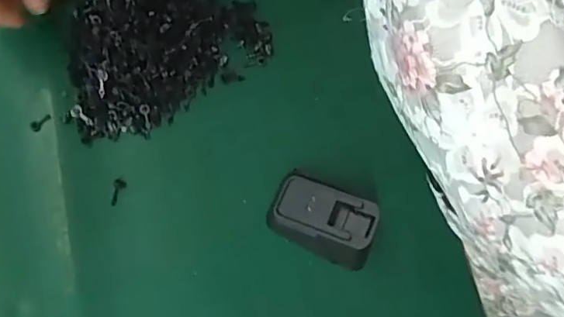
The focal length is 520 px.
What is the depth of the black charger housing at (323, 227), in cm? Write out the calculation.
Edge pixels: (272, 200), (373, 242)
Actual size ≈ 6.8 cm
Size in pixels = sqrt((373 - 272)^2 + (242 - 200)^2) = 109 px
Distance from the camera = focal length * actual size / size in pixels = 520 * 6.8 / 109 = 32.4 cm
